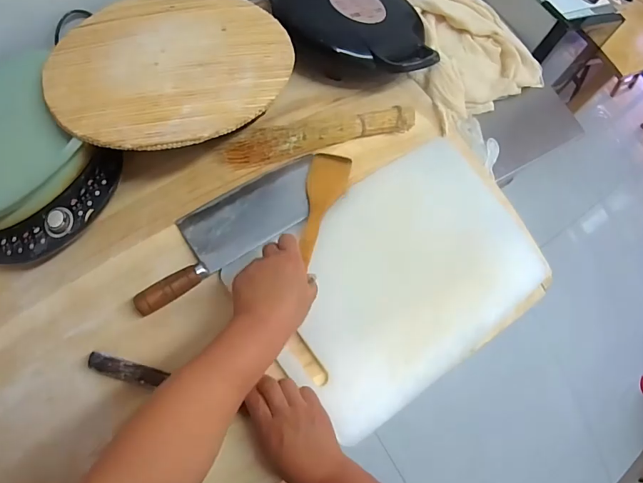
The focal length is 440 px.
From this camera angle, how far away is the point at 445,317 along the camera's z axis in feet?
1.911

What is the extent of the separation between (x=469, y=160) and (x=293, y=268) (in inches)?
16.02

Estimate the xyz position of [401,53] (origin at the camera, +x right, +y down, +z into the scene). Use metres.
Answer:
(0.139, -0.318, 0.684)

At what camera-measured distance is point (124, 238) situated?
0.575m

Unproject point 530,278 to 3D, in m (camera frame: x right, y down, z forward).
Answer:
(0.334, 0.048, 0.641)

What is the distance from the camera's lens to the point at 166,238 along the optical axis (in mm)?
581

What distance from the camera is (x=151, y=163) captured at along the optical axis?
62.5cm

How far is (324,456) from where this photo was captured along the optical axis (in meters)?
0.435

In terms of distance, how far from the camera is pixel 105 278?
0.545 meters

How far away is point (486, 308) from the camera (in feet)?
1.969

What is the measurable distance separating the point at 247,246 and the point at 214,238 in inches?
1.86

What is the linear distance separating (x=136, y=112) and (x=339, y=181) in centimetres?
30.0

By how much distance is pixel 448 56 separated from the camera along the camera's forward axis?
0.790 meters

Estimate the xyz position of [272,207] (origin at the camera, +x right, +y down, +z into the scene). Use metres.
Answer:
(-0.068, -0.049, 0.618)

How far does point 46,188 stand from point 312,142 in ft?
1.261

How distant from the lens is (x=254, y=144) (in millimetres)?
639

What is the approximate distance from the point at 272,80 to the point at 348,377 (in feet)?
1.332

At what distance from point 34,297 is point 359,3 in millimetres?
708
